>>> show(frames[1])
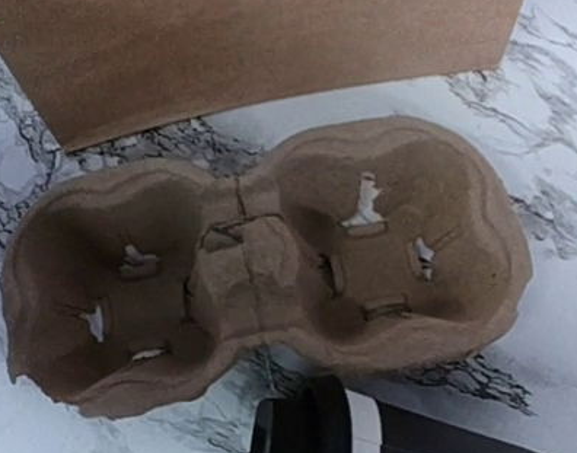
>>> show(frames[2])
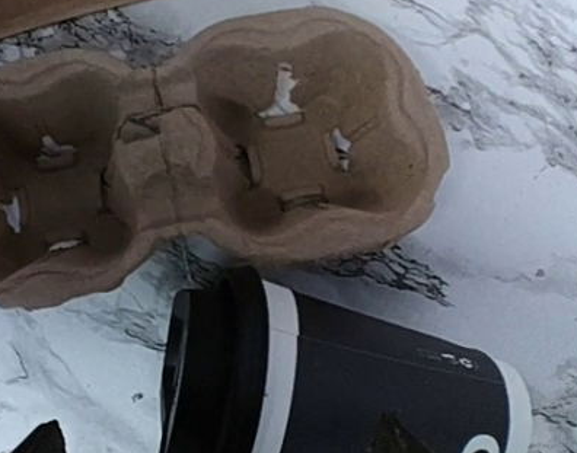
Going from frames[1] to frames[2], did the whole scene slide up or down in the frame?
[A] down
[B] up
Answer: [B] up
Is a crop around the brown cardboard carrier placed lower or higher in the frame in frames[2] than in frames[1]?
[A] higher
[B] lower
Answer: [A] higher
